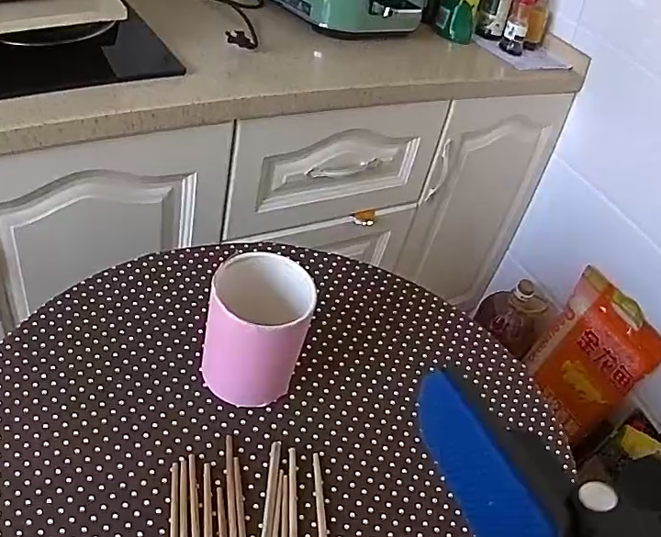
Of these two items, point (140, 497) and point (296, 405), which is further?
point (296, 405)

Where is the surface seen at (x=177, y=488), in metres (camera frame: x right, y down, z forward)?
(-0.111, 0.175, 0.407)

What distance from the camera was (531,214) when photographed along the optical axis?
1.338m

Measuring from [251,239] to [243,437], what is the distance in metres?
0.479

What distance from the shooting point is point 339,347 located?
555 mm

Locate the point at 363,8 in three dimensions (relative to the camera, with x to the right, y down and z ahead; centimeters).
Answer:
(7.1, -42.4, 86.8)

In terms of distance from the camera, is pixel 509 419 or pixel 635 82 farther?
pixel 635 82

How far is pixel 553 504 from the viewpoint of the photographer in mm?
79

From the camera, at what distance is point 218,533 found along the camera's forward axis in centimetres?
38.9

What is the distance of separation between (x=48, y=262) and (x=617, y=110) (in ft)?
3.684

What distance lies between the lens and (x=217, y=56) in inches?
30.40

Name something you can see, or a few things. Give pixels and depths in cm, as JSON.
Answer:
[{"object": "pink cup", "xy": [260, 342], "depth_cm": 41.6}]

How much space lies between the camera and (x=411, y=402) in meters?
0.528

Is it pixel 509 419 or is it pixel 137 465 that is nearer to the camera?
pixel 137 465

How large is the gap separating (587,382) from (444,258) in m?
0.454

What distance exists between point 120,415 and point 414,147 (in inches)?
27.33

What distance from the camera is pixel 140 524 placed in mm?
380

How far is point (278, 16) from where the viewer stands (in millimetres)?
945
